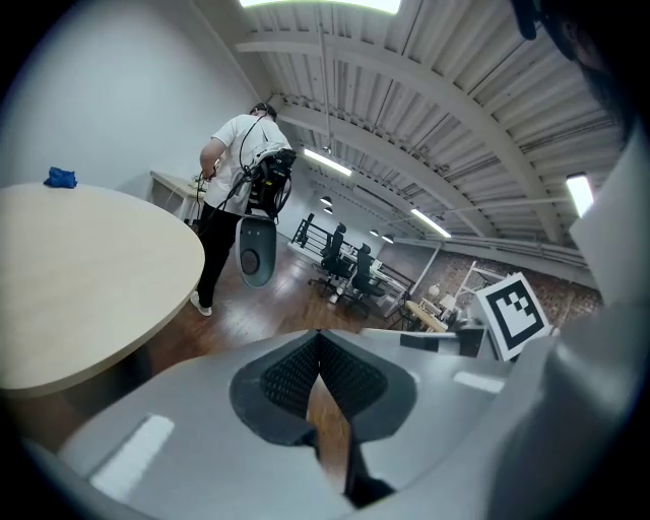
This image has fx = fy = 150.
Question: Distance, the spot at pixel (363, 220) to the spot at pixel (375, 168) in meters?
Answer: 1.90

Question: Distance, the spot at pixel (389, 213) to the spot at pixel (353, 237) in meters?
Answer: 1.34

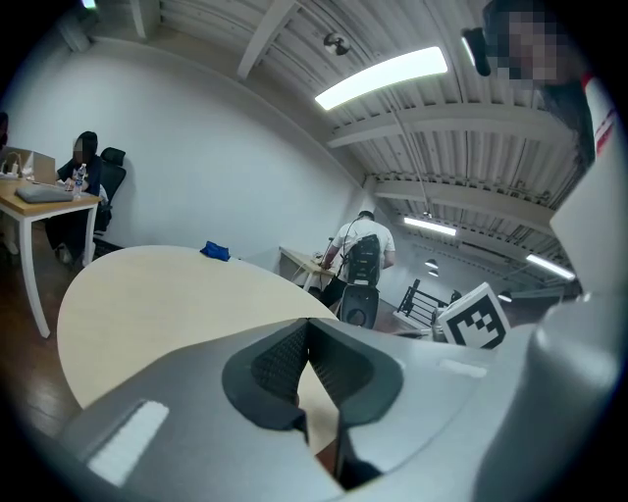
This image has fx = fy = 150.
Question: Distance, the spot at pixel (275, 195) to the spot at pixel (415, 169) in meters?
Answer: 2.21

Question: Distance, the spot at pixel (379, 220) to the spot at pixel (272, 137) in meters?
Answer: 2.84

